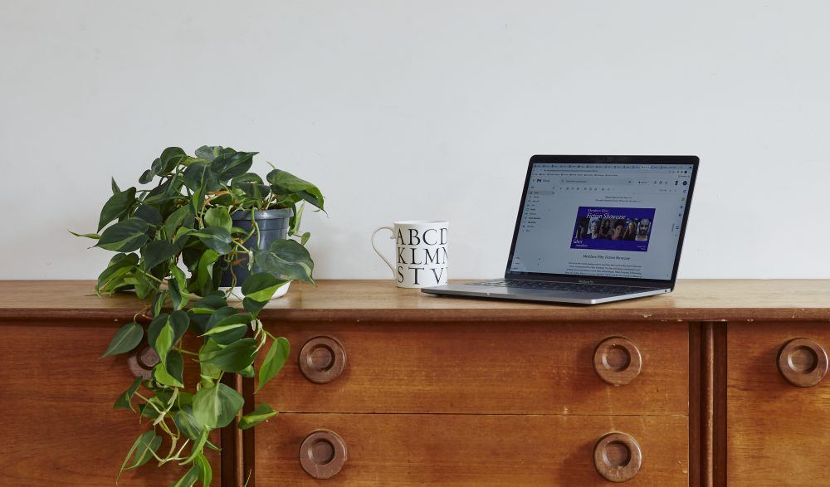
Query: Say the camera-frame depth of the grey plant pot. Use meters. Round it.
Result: ~1.5 meters
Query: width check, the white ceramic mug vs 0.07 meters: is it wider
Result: Yes
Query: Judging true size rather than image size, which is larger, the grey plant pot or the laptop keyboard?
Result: The laptop keyboard
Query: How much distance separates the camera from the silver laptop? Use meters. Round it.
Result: ~1.6 meters
